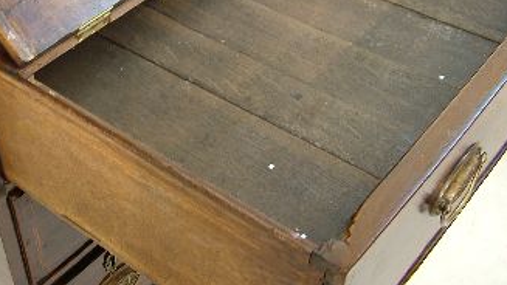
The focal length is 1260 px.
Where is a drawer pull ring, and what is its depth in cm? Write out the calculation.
Location: (459, 185)
Edges: (442, 222), (479, 147)
Size in the image = sqrt((479 - 442)^2 + (222 - 147)^2) = 84 px
Physical size: about 7.5 cm
Distance = focal length * physical size / size in the image = 1260 * 7.5 / 84 = 112.5 cm
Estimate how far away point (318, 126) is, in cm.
117.1
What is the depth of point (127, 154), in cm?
107.6
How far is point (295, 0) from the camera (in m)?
1.333
